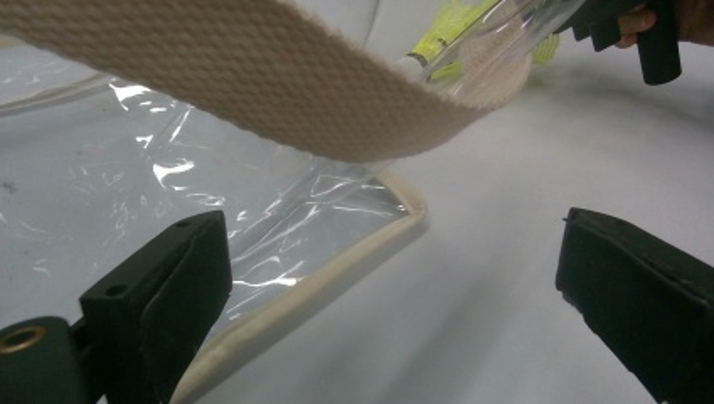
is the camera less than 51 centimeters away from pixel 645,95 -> Yes
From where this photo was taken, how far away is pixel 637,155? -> Depth: 25.0 centimeters.
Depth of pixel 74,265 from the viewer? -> The camera is 16.6 centimeters from pixel 74,265.
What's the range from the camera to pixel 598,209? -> Roughly 21.1 centimeters.
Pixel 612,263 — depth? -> Roughly 6.9 centimeters.
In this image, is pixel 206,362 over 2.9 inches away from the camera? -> Yes
